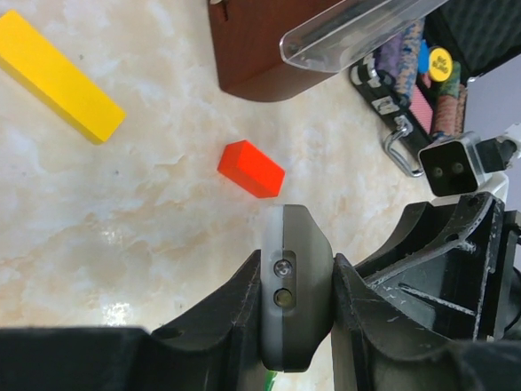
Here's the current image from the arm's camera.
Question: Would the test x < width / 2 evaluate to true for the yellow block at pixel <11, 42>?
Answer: Yes

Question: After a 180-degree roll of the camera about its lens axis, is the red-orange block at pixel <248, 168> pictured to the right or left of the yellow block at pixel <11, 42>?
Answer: Left

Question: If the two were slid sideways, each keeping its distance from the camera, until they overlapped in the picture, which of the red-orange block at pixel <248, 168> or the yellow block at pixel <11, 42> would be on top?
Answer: The yellow block

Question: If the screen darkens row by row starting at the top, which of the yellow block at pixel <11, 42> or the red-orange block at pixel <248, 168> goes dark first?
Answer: The yellow block

